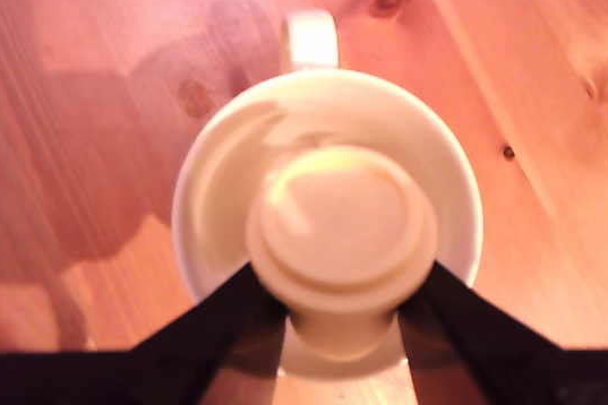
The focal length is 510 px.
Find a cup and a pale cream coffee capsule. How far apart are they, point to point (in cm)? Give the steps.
Cup: at (320, 125), depth ≈ 16.4 cm
Pale cream coffee capsule: at (341, 226), depth ≈ 9.2 cm
Difference in the image plane ≈ 2.1 cm
Depth difference = 16.4 - 9.2 = 7.2 cm
Total distance = √(difference in the image plane² + depth difference²) = √(2.1² + 7.2²) = 7.5 cm
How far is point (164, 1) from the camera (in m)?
0.218
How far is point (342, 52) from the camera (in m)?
0.225
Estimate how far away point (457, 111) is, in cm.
22.8
